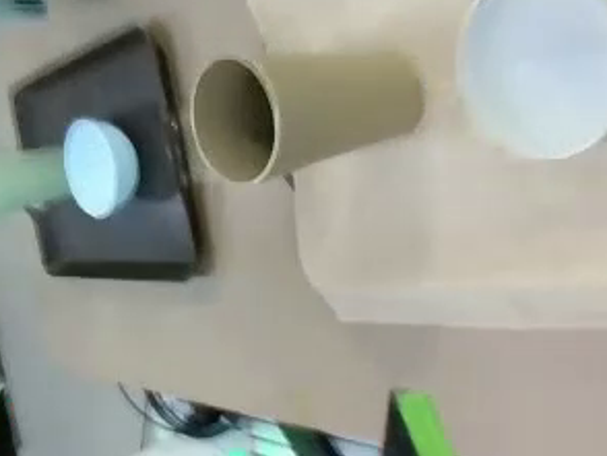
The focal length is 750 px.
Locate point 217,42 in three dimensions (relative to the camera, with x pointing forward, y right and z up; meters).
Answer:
(0.715, -0.081, 0.181)

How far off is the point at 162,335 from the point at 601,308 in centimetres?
56.8

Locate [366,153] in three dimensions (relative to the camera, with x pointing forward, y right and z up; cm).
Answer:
(60.9, 5.2, 6.0)

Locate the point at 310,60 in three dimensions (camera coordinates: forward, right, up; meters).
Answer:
(0.472, 0.006, 0.106)

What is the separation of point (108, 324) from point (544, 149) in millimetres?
716

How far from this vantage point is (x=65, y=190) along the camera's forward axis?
940mm

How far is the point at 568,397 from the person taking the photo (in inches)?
20.89

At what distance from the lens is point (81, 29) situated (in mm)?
891

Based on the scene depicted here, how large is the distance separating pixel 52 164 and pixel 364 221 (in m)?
0.480

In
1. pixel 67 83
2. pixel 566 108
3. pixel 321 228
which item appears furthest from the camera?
pixel 67 83

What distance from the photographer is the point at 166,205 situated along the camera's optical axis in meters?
0.834

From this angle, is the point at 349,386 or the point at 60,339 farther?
the point at 60,339

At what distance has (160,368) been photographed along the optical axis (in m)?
0.930

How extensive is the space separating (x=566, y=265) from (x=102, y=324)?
703mm

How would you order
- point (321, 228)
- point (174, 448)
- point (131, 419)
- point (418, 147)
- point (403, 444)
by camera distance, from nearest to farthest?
point (403, 444), point (418, 147), point (321, 228), point (174, 448), point (131, 419)

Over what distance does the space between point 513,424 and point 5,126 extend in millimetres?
889

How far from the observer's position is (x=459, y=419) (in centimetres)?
61.0

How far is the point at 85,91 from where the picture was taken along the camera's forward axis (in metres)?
0.905

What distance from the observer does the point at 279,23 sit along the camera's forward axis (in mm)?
624

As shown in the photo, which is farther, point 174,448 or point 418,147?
point 174,448

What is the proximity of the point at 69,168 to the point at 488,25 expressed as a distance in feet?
1.868

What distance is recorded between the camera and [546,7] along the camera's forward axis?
0.450 meters
